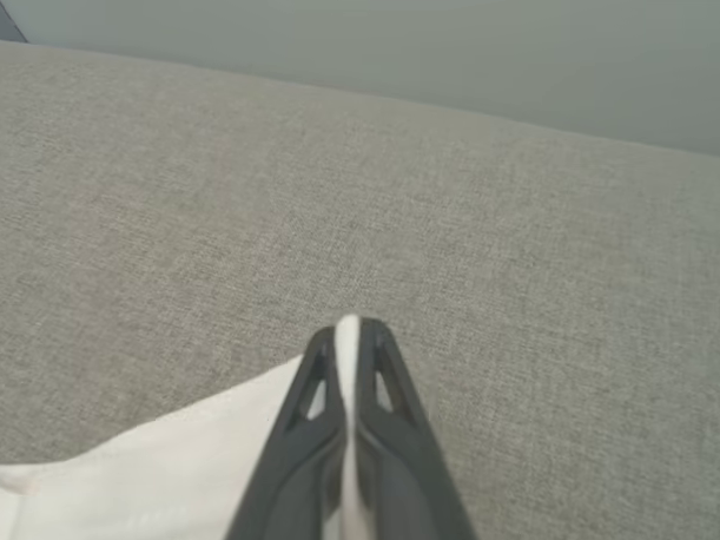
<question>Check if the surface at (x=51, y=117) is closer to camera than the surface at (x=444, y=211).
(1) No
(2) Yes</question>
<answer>(1)</answer>
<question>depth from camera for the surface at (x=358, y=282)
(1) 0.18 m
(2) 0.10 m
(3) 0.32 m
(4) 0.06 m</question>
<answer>(1)</answer>
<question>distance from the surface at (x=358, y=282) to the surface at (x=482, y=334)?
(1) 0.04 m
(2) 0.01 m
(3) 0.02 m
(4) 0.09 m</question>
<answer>(1)</answer>
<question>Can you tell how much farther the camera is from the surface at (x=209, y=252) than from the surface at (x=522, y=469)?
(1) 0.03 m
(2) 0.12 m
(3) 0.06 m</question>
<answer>(3)</answer>
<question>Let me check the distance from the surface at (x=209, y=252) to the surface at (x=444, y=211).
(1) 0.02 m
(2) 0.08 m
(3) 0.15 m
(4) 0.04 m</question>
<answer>(2)</answer>
